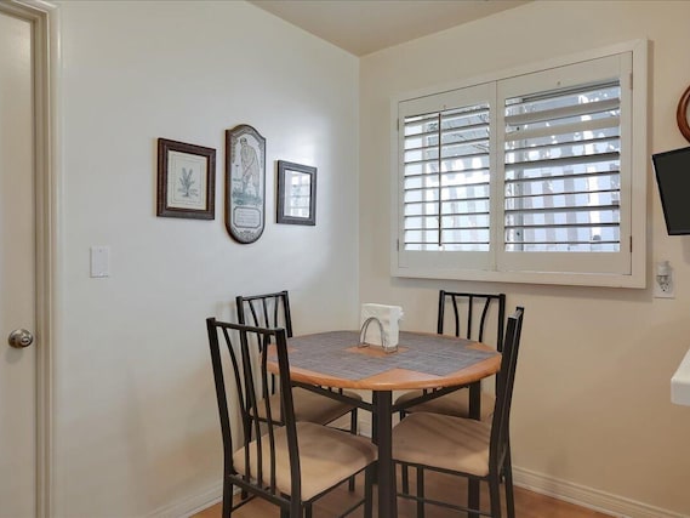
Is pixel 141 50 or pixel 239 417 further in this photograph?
pixel 239 417

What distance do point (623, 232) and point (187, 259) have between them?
2.03m

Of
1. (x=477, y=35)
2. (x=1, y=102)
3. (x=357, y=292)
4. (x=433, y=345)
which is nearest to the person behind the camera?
(x=1, y=102)

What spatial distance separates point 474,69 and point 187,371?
2.23 m

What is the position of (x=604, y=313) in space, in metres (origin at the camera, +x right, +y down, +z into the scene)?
(1.26, 0.26, 2.25)

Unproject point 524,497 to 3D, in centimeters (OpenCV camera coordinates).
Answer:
(92, 122, 239)

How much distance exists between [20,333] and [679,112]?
2.80 metres

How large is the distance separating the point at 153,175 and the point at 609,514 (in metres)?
2.64

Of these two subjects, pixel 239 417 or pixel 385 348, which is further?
pixel 239 417

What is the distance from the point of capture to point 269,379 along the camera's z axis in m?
2.58

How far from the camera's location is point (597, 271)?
2228 millimetres

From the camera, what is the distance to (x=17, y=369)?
1.81m

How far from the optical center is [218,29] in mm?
2365

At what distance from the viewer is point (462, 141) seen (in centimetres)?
269

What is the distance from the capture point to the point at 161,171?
2127 millimetres

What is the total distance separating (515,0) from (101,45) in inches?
78.7

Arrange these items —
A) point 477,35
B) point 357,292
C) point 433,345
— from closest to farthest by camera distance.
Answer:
point 433,345, point 477,35, point 357,292

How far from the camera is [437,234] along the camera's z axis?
282 cm

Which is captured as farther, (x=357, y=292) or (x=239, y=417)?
(x=357, y=292)

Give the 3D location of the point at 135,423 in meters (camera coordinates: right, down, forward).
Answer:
(-0.90, 0.71, 2.06)

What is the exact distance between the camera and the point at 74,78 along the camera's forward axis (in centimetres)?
186

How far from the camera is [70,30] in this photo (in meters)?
1.85

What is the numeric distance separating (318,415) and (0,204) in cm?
151
